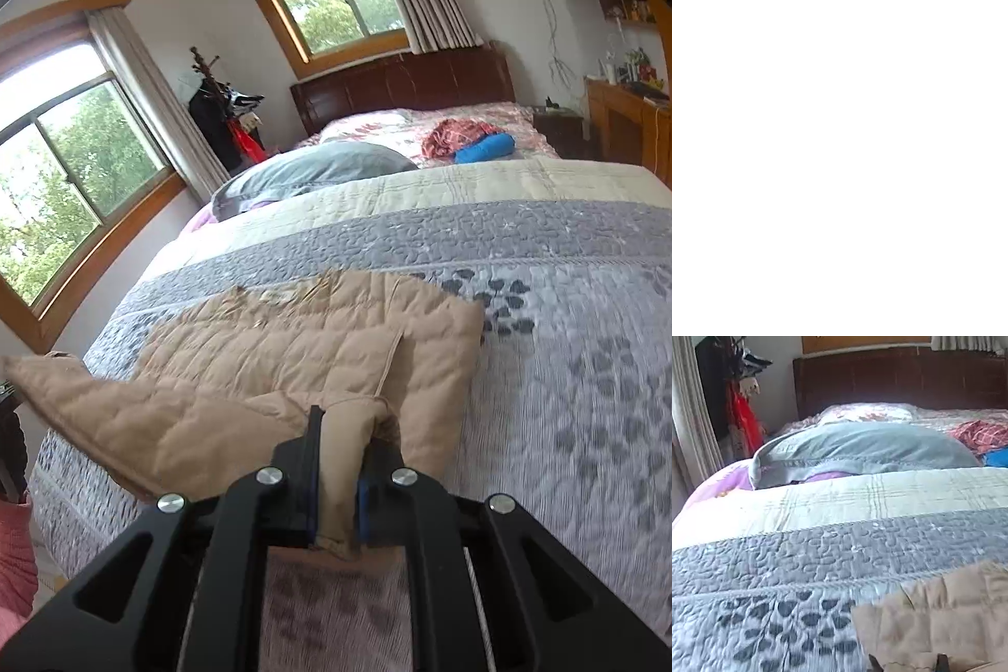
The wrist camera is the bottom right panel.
Which one is more in the foreground, the point at (834, 381) or the red checked garment located at (988, 435)?
(A) the red checked garment located at (988, 435)
(B) the point at (834, 381)
(A) the red checked garment located at (988, 435)
Which one is more in the foreground, the headboard located at (904, 378) or the grey pillow located at (861, 448)?
(A) the headboard
(B) the grey pillow
(B) the grey pillow
Which one is more in the foreground, the point at (688, 465) or the point at (824, 352)?
(A) the point at (688, 465)
(B) the point at (824, 352)
(A) the point at (688, 465)
Which one is more in the foreground, the point at (899, 337) or the coat rack located at (729, 370)?
(A) the coat rack located at (729, 370)
(B) the point at (899, 337)
(A) the coat rack located at (729, 370)
Which one is more in the foreground, the point at (697, 468) or the point at (791, 365)?
(A) the point at (697, 468)
(B) the point at (791, 365)
(A) the point at (697, 468)
